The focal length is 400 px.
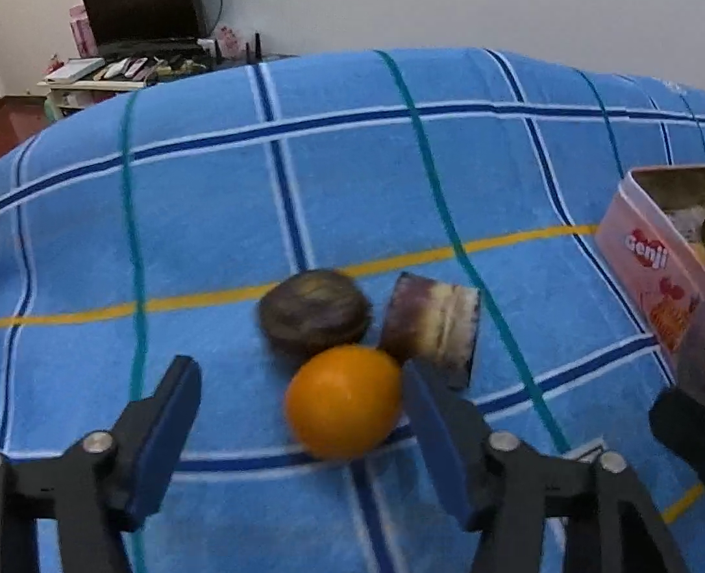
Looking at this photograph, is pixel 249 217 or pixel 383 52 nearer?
pixel 249 217

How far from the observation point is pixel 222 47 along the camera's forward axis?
1.193 m

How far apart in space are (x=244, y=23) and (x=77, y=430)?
5.289 feet

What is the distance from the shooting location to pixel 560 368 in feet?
0.509

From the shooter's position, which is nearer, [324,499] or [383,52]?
[324,499]

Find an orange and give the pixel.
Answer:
[344, 402]

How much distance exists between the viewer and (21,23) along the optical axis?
1647 millimetres

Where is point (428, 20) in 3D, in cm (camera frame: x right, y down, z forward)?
(27.1, -83.3, 104.3)

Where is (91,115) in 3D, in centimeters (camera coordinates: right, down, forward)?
(-15.4, -10.2, 18.3)

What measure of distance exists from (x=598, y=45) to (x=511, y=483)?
129.7 cm

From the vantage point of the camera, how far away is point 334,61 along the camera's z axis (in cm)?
20.8

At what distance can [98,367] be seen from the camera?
14.5cm

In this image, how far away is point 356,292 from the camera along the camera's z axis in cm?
15.0

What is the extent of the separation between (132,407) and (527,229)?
0.204 metres

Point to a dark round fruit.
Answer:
(315, 313)

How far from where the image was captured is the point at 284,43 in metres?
1.292

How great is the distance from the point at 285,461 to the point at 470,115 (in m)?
0.204

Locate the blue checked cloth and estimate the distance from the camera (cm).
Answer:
[376,183], 19.7 cm

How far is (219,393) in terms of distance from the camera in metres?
0.145

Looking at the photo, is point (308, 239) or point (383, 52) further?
point (383, 52)
